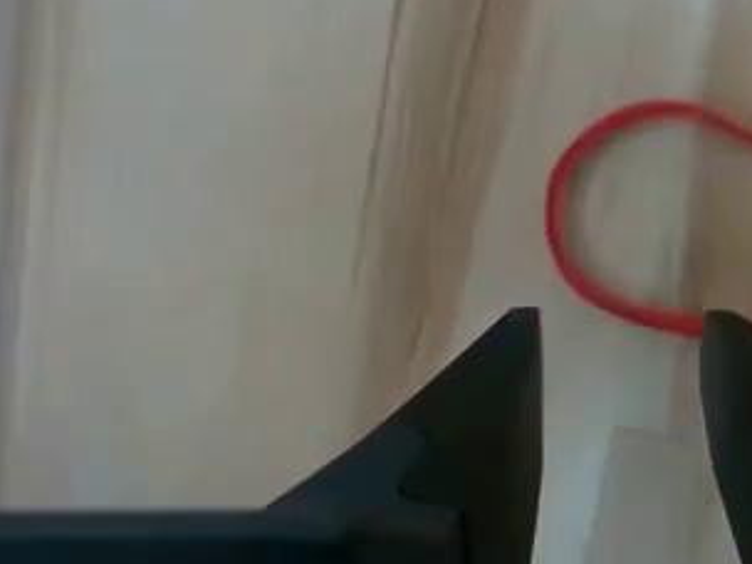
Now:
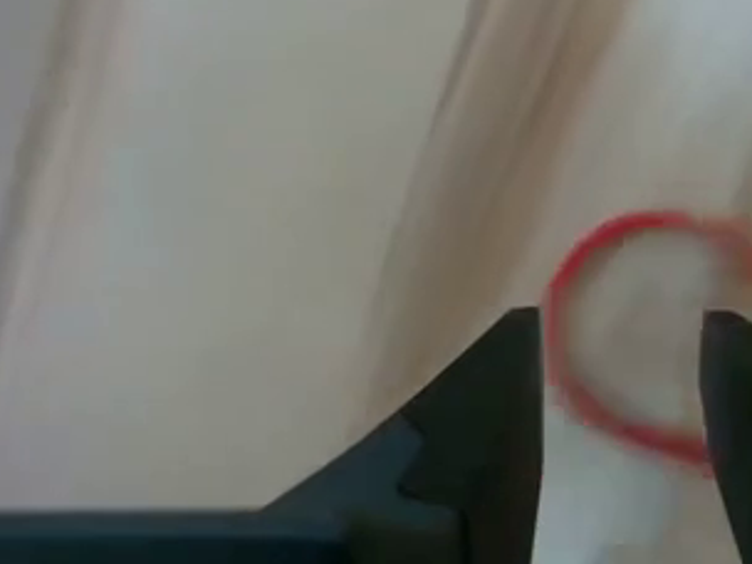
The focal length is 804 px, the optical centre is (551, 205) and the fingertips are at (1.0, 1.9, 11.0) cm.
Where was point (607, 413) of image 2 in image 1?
[610, 298]
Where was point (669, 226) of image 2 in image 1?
[647, 117]
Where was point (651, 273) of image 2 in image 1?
[636, 161]
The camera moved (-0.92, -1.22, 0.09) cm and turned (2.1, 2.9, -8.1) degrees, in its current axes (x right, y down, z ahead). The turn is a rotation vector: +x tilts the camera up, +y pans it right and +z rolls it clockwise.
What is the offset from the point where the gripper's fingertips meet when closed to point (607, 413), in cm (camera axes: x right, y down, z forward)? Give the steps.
In image 1: (610, 298)
Lens distortion: small
With the camera's turn undone = (610, 298) rotated by (-2.1, -2.9, 8.1) degrees = (554, 332)
Disparity in y = 332 - 413 = -81 px
Pixels from centre = 332 - 205 = 127 px
Depth = (focal length × move down - pixels from centre × move ahead) / disparity = (804 × (-1.22) - 127 × 0.09) / (-81) = (-980.88 - 11.43) / (-81) = -992.31 / (-81) = 12.3 cm
Right of the camera = (x - centre x) × depth / focal length = (607 - 551) × 12.3 / 804 = 0.9 cm
Down from the camera = (y - centre y) × depth / focal length = (413 - 205) × 12.3 / 804 = 3.2 cm
Offset = (right, down, depth) - fingertips = (0.9, 3.2, 12.3) - (1.0, 1.9, 11.0) = (-0.1, 1.3, 1.3) cm
Would closing now pinch that exact spot? maybe
